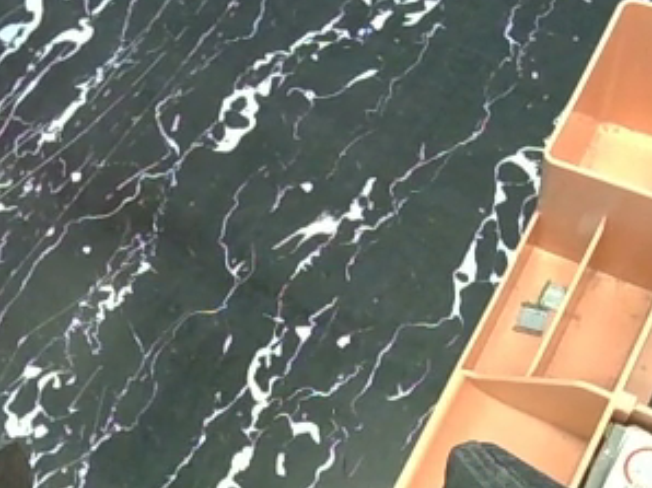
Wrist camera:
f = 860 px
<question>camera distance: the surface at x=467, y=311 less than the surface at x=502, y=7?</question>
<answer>Yes</answer>
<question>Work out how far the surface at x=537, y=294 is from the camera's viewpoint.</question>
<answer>Around 40.6 cm</answer>
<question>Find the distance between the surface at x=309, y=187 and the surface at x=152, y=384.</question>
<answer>Around 13.3 cm</answer>
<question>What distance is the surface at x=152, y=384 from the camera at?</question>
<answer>Around 43.1 cm</answer>
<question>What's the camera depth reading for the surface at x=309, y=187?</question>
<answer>Around 46.7 cm</answer>
